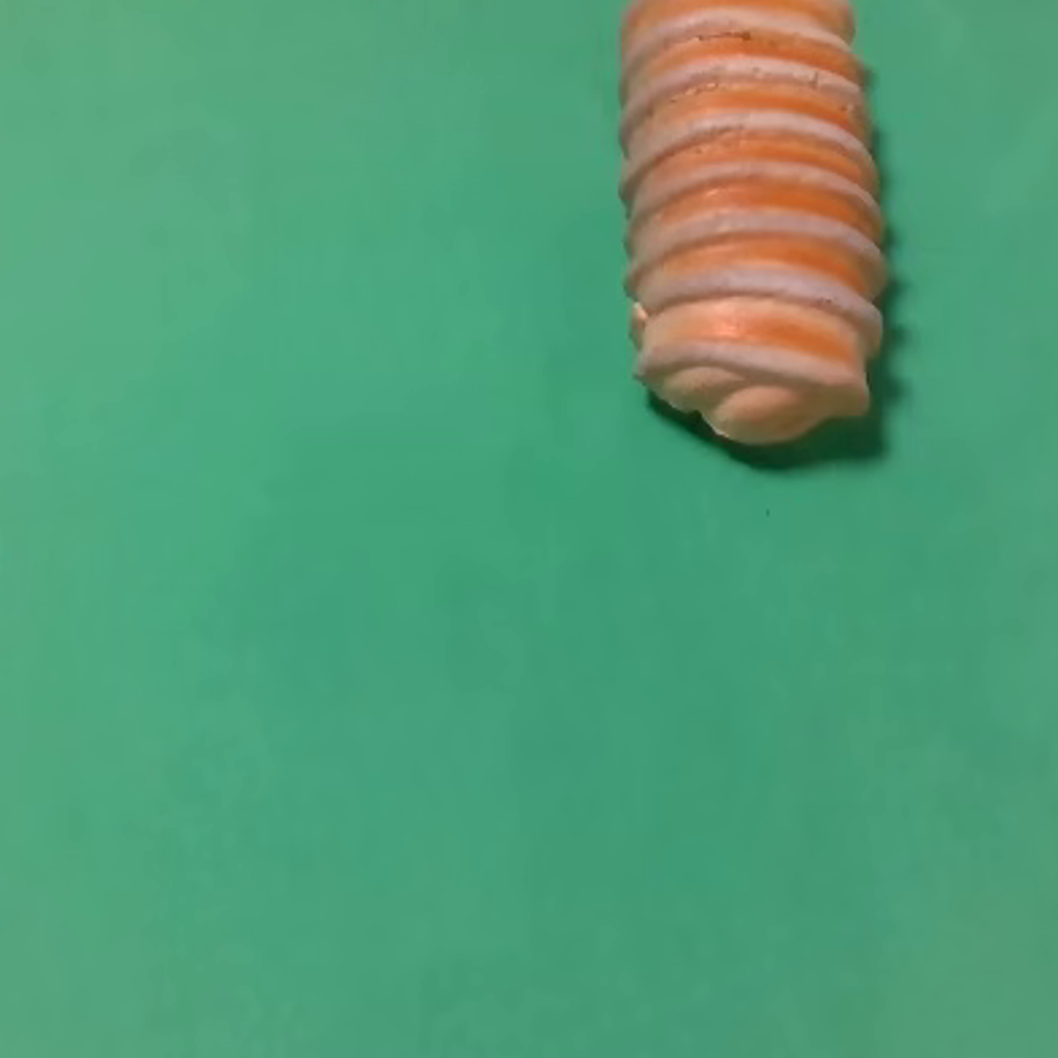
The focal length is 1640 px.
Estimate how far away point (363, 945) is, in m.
0.347
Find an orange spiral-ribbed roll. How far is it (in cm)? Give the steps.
Position in the image: (757, 271)
Endpoints: (625, 197), (875, 184)
Size in pixels = sqrt((875 - 625)^2 + (197 - 184)^2) = 250 px
Real size ≈ 6.2 cm
Depth = focal length * real size / size in pixels = 1640 * 6.2 / 250 = 40.7 cm
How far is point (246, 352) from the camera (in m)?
0.424
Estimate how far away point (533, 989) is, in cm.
34.2
